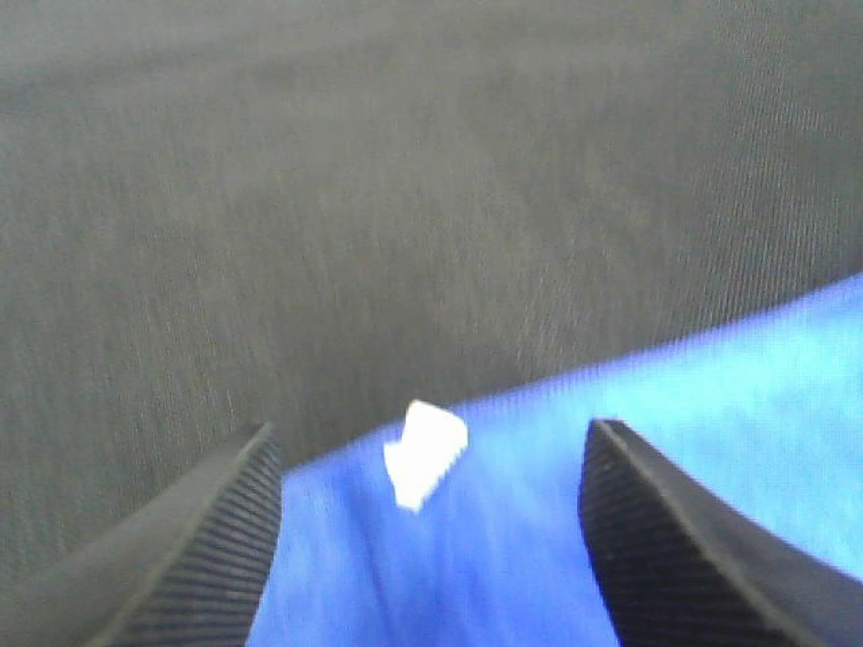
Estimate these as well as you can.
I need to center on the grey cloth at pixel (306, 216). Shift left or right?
Left
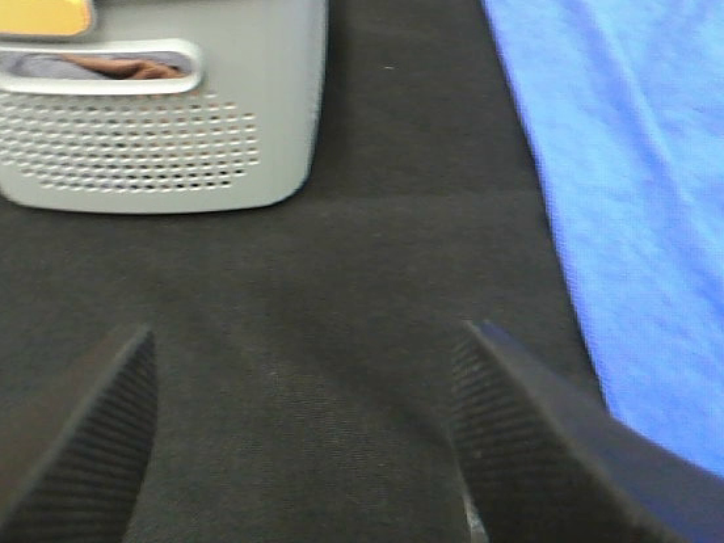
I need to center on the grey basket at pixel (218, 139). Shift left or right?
Left
